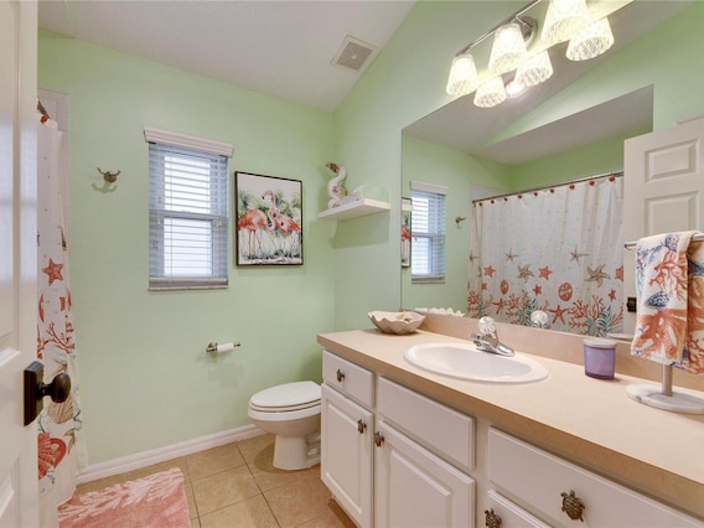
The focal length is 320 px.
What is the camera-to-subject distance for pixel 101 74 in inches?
71.5

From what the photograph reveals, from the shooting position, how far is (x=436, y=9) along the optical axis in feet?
5.70

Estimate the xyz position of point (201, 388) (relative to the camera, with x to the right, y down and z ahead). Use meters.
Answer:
(-1.02, 0.84, 2.10)

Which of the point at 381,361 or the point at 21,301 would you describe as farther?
the point at 381,361

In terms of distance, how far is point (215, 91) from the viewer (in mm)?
2158

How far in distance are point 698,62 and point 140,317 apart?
2661 millimetres

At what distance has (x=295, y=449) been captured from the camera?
75.3 inches

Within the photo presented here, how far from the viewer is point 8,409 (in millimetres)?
507

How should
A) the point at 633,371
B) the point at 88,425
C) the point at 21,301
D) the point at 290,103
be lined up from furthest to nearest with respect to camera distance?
the point at 290,103, the point at 88,425, the point at 633,371, the point at 21,301

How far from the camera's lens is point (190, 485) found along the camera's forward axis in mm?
1762

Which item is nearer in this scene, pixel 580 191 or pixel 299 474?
pixel 580 191

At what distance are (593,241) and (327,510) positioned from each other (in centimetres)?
172

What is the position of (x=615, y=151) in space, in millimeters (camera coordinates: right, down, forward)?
(905, -386, 1102)

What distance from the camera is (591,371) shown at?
3.34ft

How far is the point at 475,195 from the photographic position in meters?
1.58

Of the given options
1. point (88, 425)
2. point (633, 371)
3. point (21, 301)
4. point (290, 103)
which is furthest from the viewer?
point (290, 103)

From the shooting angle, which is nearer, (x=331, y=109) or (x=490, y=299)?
(x=490, y=299)

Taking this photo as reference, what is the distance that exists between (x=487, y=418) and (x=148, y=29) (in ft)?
8.13

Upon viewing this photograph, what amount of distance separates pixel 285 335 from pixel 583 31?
232cm

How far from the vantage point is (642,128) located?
1030 millimetres

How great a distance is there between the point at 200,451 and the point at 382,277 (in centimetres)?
167

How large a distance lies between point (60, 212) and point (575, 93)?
7.69 ft

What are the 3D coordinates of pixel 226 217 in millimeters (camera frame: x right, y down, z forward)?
(-878, -322, 2177)
